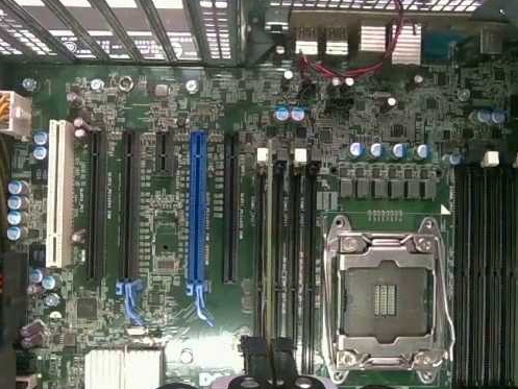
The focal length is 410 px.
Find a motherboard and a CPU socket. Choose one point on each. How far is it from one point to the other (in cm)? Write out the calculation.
Motherboard: pixel (203, 209), depth ≈ 25.1 cm
CPU socket: pixel (385, 302), depth ≈ 25.2 cm
Offset across the image ≈ 12.5 cm
Depth offset = 25.2 − 25.1 = 0.1 cm
Distance = √(offset across the image² + depth offset²) = √(12.5² + 0.1²) = 12.5 cm
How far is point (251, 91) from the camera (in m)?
0.256
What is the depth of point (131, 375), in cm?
24.1
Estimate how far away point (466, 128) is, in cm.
25.8
